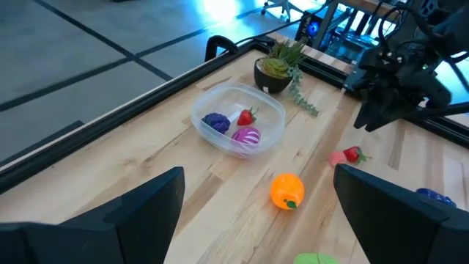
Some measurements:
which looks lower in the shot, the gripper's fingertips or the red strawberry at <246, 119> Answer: The gripper's fingertips are lower in the shot.
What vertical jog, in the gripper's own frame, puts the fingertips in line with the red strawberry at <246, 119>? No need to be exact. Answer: Shift 8cm down.
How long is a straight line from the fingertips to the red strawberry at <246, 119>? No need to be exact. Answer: It's 37cm.
